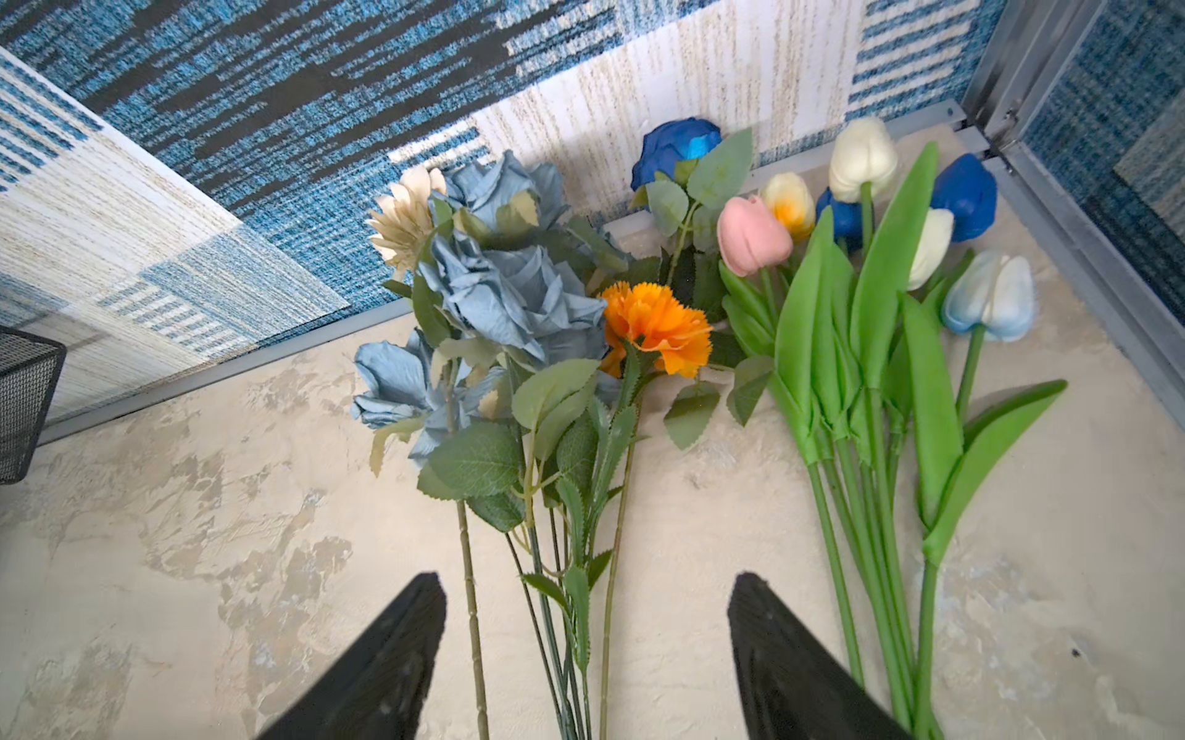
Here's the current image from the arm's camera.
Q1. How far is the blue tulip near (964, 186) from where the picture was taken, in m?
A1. I'd say 0.229 metres.

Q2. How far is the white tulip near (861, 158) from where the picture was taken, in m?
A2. I'd say 0.225 metres.

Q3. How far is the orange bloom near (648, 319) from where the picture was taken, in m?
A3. I'd say 0.216 metres.

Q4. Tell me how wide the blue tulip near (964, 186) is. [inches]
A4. 1.1 inches wide.

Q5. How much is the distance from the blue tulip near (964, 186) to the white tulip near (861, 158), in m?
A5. I get 0.061 metres.

